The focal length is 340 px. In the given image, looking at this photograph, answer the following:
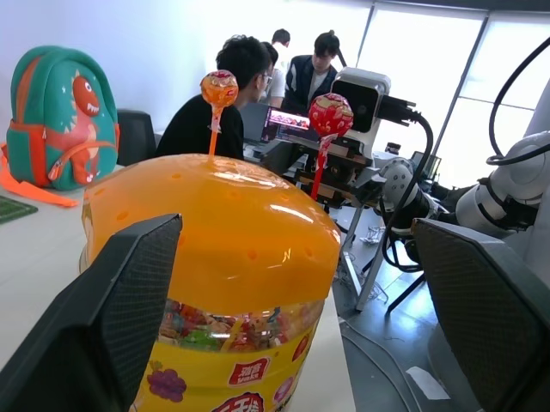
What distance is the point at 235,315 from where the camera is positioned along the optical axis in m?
0.142

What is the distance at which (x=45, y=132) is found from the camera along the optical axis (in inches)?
20.03

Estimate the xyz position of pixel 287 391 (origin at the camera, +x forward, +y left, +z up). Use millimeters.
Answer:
(180, -7, -99)

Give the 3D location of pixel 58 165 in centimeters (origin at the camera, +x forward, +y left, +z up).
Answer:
(53.2, 34.3, 6.7)

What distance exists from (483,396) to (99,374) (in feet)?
0.250

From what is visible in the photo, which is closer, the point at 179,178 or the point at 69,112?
the point at 179,178

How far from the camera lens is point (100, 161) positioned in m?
0.619

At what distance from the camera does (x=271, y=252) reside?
142 millimetres

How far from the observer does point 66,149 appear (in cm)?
54.0

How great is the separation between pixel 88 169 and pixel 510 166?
61.2 centimetres

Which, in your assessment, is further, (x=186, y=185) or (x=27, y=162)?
(x=27, y=162)

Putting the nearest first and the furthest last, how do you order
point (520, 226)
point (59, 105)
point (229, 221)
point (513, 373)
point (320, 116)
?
point (513, 373), point (229, 221), point (320, 116), point (520, 226), point (59, 105)

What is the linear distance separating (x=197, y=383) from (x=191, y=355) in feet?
0.050

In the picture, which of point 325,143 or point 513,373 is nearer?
point 513,373

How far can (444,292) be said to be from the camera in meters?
0.084

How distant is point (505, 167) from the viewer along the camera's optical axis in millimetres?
330

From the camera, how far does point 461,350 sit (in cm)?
7.5

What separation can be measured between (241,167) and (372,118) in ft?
0.477

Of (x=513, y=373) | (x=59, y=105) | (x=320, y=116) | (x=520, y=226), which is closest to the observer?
(x=513, y=373)

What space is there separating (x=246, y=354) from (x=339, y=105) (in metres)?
0.164

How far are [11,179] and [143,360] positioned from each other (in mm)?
605

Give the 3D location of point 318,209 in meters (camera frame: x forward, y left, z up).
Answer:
(0.184, -0.024, -0.001)

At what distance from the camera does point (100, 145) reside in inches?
24.02
